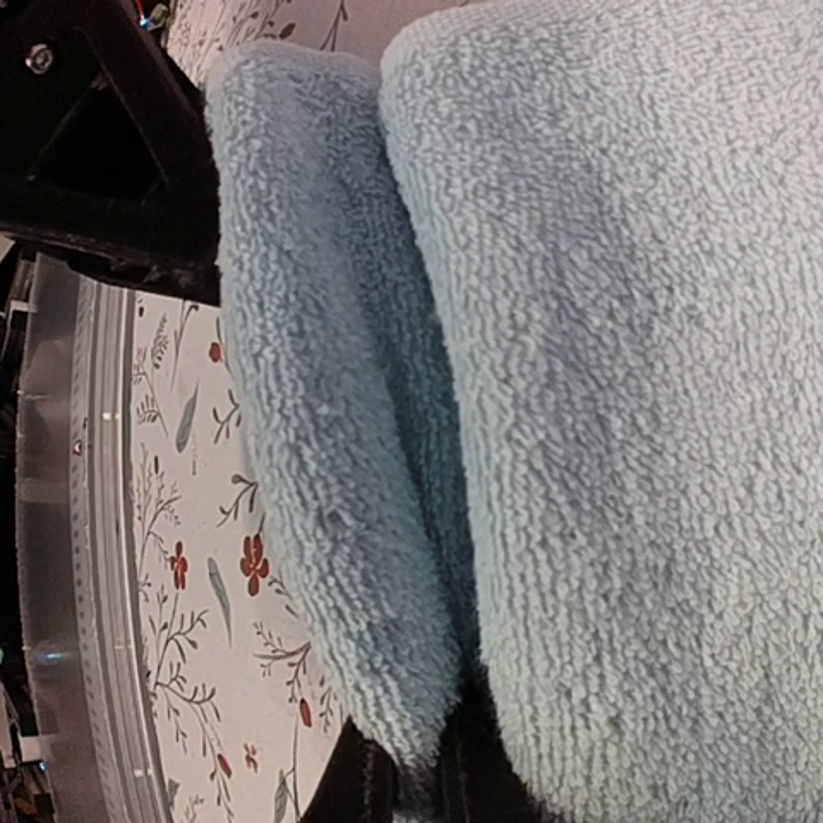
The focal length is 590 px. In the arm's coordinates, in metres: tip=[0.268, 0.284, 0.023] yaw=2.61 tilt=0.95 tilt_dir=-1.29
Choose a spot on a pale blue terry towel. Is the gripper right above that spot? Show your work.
Pale blue terry towel: at (684, 204)
Where the gripper would land: (479, 684)
Gap right in the picture ≈ 0.050 m
Gap up in the picture ≈ 0.077 m
Picture right, in the arm's axes = (cos(yaw), sin(yaw)) = (cos(2.61), sin(2.61)) = (-0.862, 0.507)
Picture up, in the arm's axes = (-sin(yaw), cos(yaw)) = (-0.507, -0.862)
Move = gap right × picture right + gap up × picture up = 0.050 × (-0.862, 0.507) + 0.077 × (-0.507, -0.862) = (-0.082, -0.041) m
Goal = tip + move = (0.268, 0.284) + (-0.082, -0.041) = (0.186, 0.243) m
Distance to move = √((-0.082)² + (-0.041)²) = 0.092 m
Lined up (within 0.02 m)? 0.092 ≥ 0.02, so no
